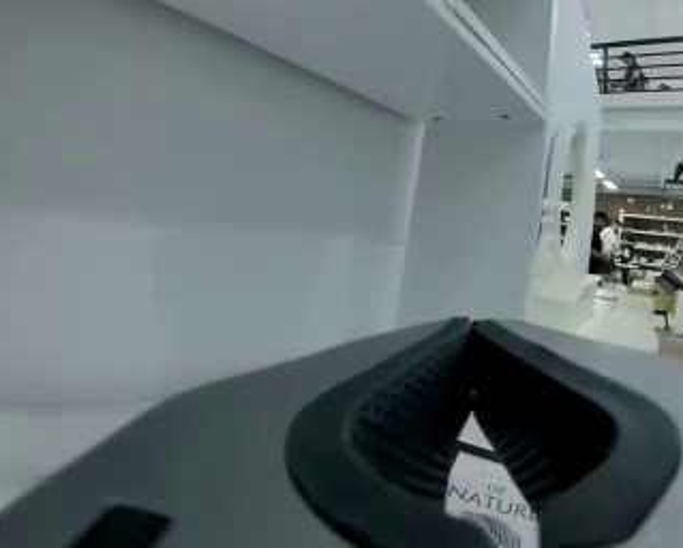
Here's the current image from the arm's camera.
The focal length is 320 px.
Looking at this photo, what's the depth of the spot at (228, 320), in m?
0.445
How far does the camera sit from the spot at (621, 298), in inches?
47.8
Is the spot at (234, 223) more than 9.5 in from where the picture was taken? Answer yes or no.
yes
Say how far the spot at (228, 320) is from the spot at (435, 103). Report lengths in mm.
405
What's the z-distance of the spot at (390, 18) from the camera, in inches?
8.4
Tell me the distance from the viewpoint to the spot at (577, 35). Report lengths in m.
1.014
